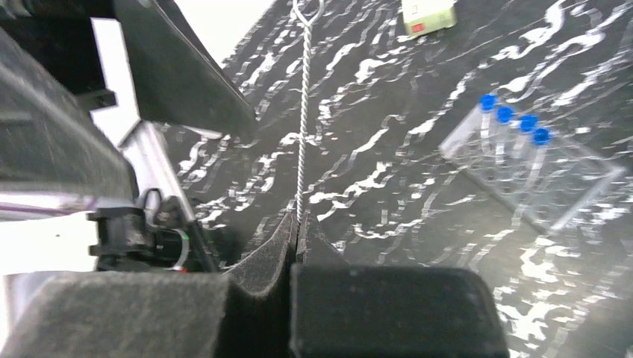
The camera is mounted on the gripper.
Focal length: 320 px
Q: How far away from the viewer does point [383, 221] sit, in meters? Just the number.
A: 0.389
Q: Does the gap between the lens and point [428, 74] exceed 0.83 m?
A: no
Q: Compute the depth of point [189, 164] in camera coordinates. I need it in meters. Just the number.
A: 0.579
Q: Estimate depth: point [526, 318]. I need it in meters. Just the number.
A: 0.301
